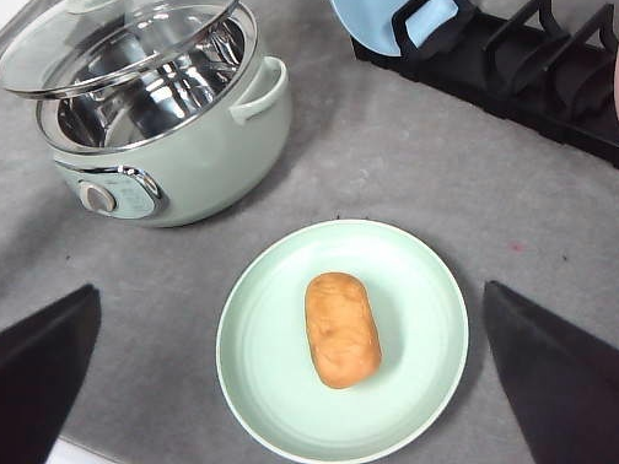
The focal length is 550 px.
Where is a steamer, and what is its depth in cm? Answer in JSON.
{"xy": [178, 138], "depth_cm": 48.1}
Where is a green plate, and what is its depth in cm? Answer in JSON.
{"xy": [409, 266], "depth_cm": 47.1}
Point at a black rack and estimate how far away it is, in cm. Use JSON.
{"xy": [528, 76], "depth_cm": 55.2}
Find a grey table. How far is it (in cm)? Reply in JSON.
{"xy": [404, 146], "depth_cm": 57.0}
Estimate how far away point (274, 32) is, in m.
0.768
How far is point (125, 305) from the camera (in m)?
0.541
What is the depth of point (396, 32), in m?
0.602
